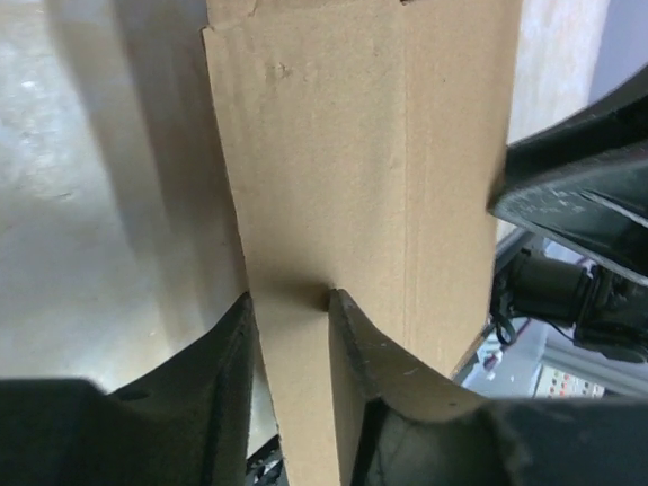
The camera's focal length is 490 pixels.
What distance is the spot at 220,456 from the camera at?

7 centimeters

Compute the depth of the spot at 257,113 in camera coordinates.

12 centimeters

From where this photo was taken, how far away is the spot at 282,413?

16 centimeters

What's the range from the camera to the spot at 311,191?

14 centimeters

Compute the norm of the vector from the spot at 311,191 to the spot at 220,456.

8 centimeters

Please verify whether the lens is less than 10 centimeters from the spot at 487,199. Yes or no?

no

